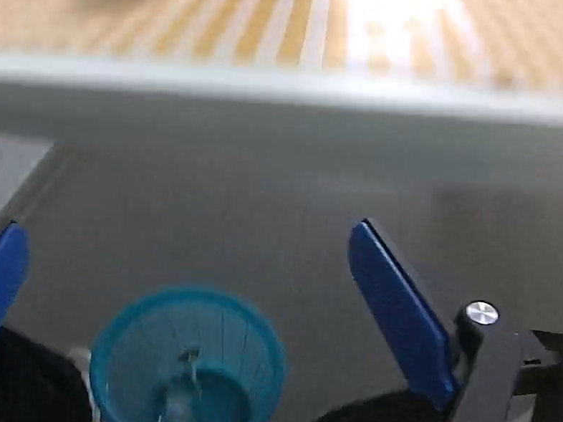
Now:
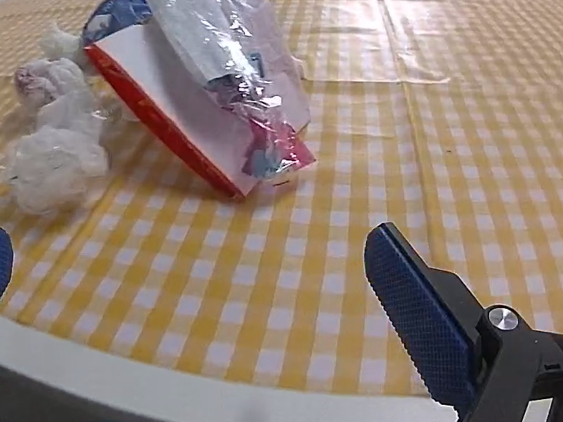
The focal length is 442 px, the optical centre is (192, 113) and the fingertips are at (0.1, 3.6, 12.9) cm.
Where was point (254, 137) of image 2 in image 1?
out of view
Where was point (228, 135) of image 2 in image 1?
out of view
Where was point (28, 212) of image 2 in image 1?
out of view
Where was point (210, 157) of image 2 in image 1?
out of view
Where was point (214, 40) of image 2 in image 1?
out of view
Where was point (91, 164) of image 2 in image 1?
out of view
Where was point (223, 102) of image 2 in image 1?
out of view
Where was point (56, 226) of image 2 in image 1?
[132, 7]
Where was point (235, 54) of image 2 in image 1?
out of view
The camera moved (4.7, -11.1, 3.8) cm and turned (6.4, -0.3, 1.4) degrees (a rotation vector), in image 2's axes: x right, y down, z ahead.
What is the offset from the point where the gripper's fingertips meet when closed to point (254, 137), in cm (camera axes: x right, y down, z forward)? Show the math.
In image 1: out of view, so can't triangulate
Depth by eye ≈ 26.4 cm
Right of the camera = (x - centre x) × depth / focal length = (254 - 192) × 26.4 / 442 = 3.7 cm
Down from the camera = (y - centre y) × depth / focal length = (137 - 113) × 26.4 / 442 = 1.4 cm
From the fingertips = (right, down, depth) - fingertips = (3.7, 1.4, 26.4) - (0.1, 3.6, 12.9) = (3.6, -2.2, 13.5) cm
Would the fingertips close on that exact spot? no
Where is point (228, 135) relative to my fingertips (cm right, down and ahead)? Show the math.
In image 1: out of view, so can't triangulate
Depth by eye ≈ 27.8 cm
Right of the camera = (x - centre x) × depth / focal length = (228 - 192) × 27.8 / 442 = 2.3 cm
Down from the camera = (y - centre y) × depth / focal length = (135 - 113) × 27.8 / 442 = 1.4 cm
From the fingertips = (right, down, depth) - fingertips = (2.3, 1.4, 27.8) - (0.1, 3.6, 12.9) = (2.2, -2.2, 14.9) cm
Would the fingertips close on that exact spot? no
